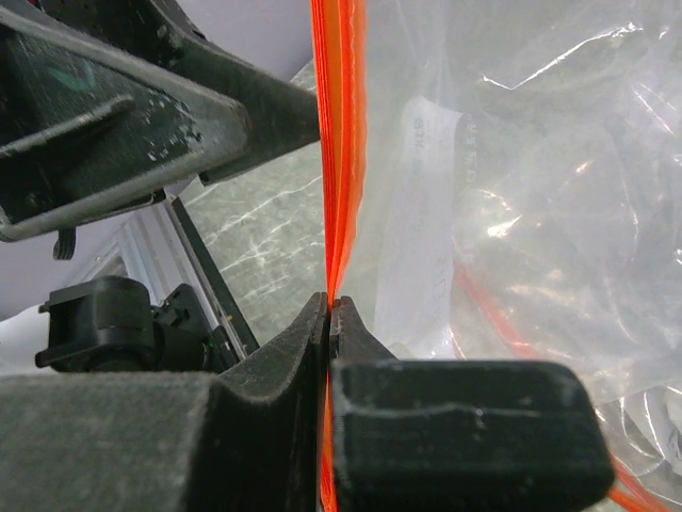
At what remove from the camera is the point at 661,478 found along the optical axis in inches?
9.43

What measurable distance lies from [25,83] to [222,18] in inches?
19.02

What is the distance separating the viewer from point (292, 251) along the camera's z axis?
447mm

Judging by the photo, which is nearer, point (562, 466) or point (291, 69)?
point (562, 466)

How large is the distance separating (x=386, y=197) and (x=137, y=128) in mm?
278

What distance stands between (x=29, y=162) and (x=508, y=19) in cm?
40.7

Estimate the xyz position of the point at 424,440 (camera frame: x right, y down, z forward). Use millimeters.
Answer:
(6, 15, 33)

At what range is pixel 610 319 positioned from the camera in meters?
0.285

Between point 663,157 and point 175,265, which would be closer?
point 663,157

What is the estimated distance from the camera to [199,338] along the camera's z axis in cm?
43.5

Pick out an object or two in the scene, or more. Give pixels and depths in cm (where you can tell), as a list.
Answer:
- orange zipper (338, 159): 12.9 cm
- clear zip-top bag (533, 213)

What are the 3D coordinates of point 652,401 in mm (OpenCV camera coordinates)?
(186, 91, 254)

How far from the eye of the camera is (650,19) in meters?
0.338

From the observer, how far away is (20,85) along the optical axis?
109 mm

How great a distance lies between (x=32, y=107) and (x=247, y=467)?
0.118 meters

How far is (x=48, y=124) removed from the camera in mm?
112

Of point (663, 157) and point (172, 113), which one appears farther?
point (663, 157)

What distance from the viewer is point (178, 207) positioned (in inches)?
22.76
